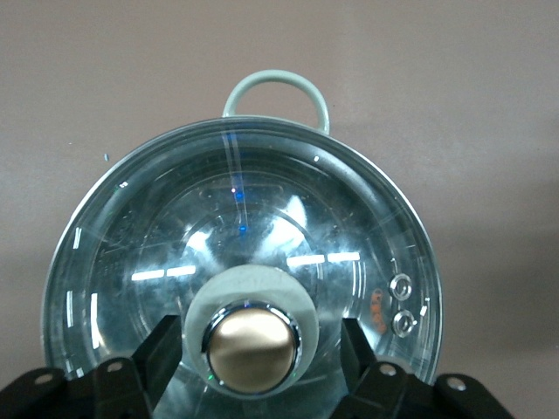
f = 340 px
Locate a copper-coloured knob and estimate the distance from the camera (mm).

(250, 349), 148 millimetres

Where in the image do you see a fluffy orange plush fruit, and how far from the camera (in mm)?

not in this picture

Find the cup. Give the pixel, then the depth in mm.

cup not found

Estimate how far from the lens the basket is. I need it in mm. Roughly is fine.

not visible

